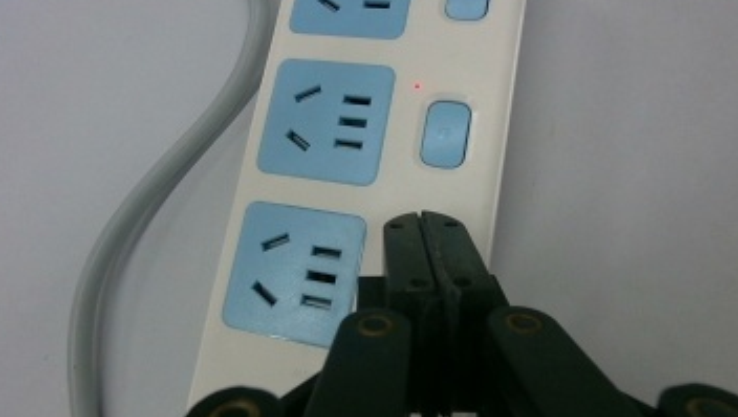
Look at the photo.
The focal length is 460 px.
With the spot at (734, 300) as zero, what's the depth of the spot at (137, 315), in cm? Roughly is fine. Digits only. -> 4
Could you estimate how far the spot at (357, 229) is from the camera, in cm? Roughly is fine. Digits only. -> 12
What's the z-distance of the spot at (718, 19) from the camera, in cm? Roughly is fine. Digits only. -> 14
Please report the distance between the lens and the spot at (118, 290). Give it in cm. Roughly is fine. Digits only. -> 16
